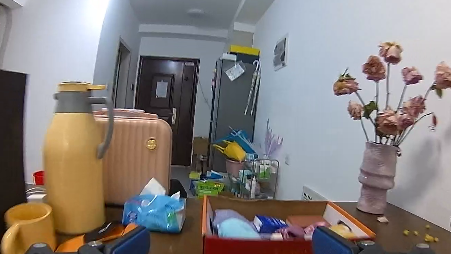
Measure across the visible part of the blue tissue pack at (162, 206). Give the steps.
True span: about 12.8 cm
Opposite edges: (129, 199), (185, 212)
Span in the image = sqrt((185 - 129)^2 + (212 - 199)^2) = 57 px
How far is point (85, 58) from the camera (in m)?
2.340
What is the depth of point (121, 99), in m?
3.866
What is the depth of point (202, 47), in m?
4.601
